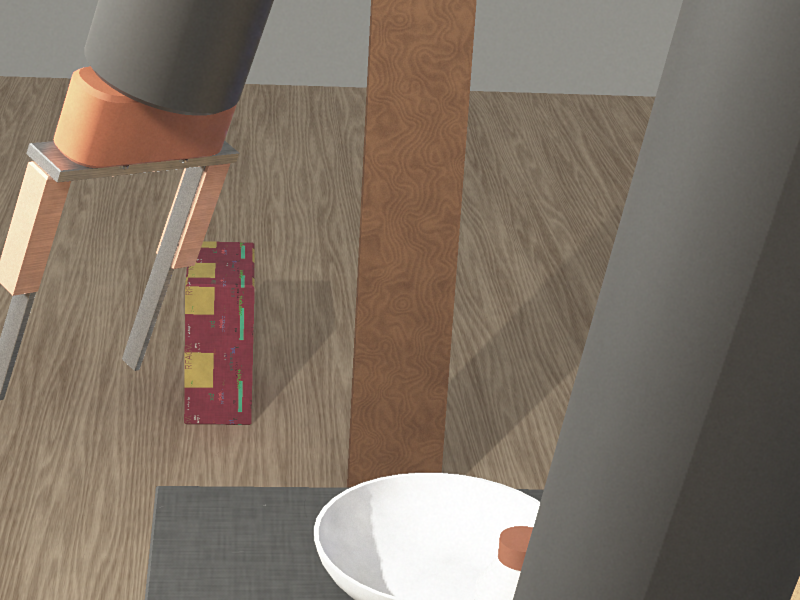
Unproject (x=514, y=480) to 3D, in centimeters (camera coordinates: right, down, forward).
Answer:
(21.3, 33.6, 322.3)

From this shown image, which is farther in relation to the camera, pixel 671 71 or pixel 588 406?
pixel 588 406

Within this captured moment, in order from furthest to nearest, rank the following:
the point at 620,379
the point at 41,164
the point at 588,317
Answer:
the point at 588,317
the point at 41,164
the point at 620,379

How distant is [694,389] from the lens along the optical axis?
0.446m

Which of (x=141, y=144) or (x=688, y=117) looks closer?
(x=688, y=117)

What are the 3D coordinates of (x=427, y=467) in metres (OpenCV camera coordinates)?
(0.049, 0.301, 3.111)

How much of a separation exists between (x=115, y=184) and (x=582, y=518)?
4197mm

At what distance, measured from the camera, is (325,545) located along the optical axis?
115.2 cm

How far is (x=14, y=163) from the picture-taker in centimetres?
469.8

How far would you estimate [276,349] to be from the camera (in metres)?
3.695

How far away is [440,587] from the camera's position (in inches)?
45.62

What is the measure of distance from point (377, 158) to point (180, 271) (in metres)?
1.295

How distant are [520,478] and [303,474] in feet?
1.329

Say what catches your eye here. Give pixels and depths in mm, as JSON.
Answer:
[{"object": "bowl", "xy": [417, 534], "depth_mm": 1209}]

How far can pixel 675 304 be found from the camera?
440mm

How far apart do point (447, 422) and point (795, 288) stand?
3.011 m

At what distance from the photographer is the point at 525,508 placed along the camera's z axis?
1.200m

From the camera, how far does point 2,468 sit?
10.360ft
